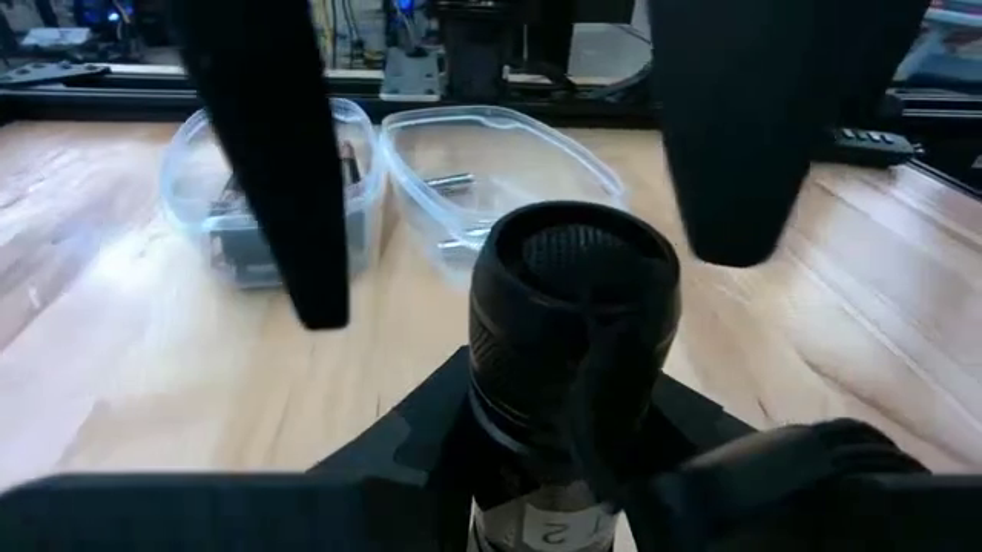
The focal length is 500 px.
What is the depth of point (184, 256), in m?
0.237
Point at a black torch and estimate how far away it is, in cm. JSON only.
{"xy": [574, 285], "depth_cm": 6.8}
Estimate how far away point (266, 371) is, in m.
0.185
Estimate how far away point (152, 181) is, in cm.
29.5
